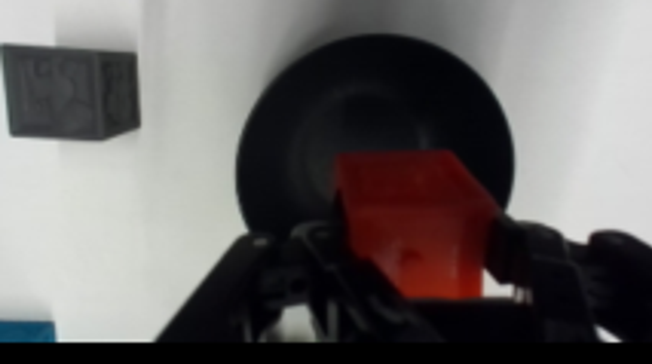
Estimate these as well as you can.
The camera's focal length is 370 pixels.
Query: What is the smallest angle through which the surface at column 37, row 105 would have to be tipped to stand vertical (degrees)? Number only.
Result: 88
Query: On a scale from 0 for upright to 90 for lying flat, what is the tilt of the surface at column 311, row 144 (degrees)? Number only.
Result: 88
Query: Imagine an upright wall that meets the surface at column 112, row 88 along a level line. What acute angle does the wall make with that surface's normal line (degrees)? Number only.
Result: 90
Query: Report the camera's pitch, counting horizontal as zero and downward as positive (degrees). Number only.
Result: 74
